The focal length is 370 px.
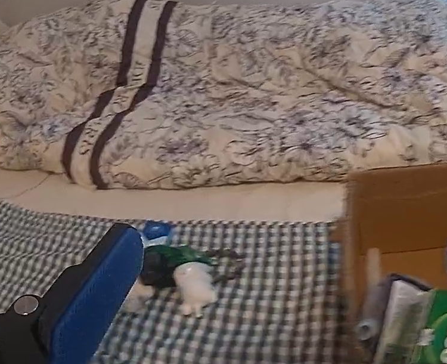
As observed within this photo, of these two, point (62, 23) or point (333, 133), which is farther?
point (62, 23)

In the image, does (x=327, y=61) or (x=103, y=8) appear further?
(x=103, y=8)

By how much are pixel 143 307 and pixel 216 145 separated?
0.349m

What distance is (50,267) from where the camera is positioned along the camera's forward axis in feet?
1.989

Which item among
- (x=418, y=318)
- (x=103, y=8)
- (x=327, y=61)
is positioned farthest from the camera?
(x=103, y=8)

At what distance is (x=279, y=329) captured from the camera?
0.441 m

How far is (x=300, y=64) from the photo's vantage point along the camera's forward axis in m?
0.876

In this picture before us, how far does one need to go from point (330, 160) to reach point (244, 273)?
0.855 feet

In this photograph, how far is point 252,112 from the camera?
78.4cm

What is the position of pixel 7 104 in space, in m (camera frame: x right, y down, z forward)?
(-0.652, -0.193, 0.938)

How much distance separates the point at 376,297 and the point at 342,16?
76.4 centimetres

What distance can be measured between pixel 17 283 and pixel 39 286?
0.056m

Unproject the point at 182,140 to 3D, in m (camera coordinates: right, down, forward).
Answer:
(-0.088, -0.086, 0.773)

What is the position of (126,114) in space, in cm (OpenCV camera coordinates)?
(-24.9, -16.2, 90.3)

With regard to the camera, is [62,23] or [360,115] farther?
[62,23]

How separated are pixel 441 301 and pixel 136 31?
1022 mm

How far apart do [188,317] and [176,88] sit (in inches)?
26.32

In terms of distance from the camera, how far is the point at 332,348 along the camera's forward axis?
392 mm

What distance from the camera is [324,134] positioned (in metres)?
0.671

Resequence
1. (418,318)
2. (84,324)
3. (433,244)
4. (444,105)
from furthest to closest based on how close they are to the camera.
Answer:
(444,105), (433,244), (418,318), (84,324)

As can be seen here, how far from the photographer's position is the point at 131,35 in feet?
3.289

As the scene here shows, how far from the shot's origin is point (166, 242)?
60.3 centimetres

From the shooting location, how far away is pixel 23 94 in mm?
960
